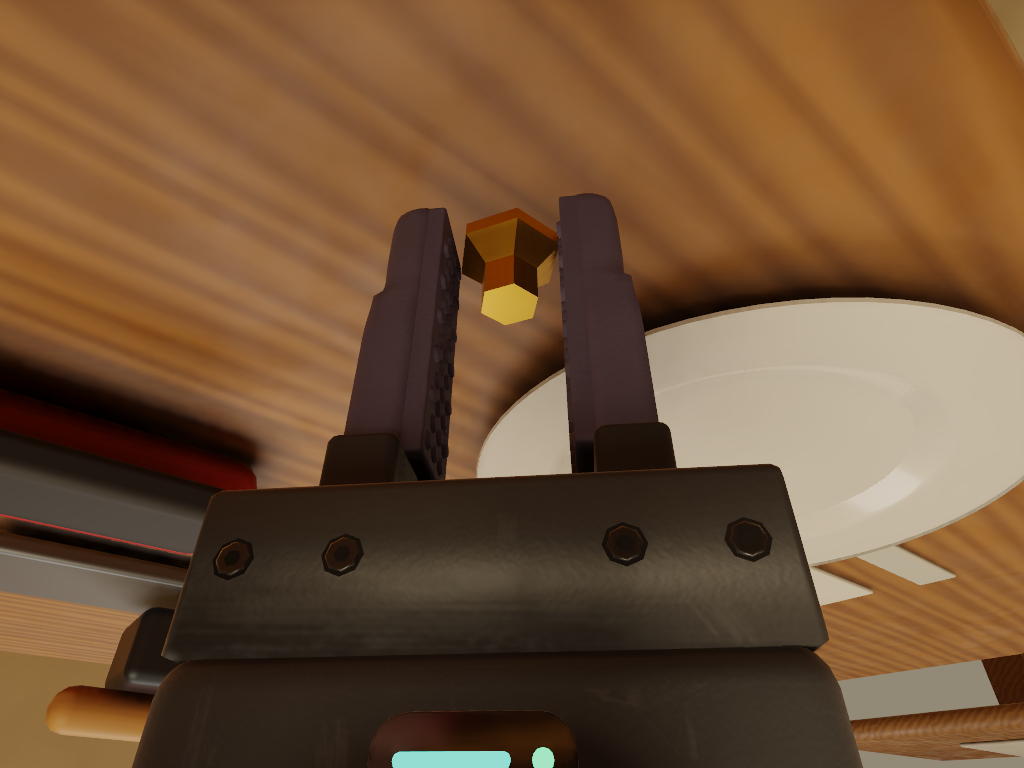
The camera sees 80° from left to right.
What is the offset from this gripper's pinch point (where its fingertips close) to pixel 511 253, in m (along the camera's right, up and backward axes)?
(0.001, -0.005, 0.006)

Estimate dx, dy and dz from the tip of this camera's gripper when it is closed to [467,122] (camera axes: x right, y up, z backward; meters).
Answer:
(-0.010, 0.034, -0.026)

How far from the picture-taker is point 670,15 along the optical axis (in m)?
0.132

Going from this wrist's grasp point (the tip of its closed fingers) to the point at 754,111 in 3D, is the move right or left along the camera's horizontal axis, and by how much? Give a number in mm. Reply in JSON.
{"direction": "right", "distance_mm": 60}

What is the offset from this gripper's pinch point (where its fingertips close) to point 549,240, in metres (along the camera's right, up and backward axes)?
(0.009, -0.002, 0.003)

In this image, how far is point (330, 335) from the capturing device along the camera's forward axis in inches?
8.64

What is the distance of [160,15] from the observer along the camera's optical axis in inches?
5.21

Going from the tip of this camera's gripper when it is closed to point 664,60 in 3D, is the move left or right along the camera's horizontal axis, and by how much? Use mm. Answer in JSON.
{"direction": "right", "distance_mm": 36}

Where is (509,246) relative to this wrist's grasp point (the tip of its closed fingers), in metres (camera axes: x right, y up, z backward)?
(0.001, -0.004, 0.006)

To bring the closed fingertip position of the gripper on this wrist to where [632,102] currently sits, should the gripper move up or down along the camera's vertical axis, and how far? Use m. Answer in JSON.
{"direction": "up", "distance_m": 0.037}

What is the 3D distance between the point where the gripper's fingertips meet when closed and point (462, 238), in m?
0.059

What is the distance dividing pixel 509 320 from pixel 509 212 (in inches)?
0.84

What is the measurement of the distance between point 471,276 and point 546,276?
0.052ft

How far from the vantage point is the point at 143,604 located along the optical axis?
422mm

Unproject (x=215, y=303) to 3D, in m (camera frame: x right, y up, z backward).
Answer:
(-0.100, 0.027, -0.206)

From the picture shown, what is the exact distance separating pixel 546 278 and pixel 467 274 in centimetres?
1.7

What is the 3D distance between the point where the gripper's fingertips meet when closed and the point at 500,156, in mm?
44

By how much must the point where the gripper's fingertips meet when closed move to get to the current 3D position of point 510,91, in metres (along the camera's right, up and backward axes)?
(0.001, 0.038, -0.019)

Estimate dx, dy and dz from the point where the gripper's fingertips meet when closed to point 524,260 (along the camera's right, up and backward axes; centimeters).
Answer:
(0.4, -0.7, 0.5)

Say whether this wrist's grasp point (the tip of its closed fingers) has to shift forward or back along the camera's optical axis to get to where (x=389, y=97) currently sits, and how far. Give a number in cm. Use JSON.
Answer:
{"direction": "forward", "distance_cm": 2.1}
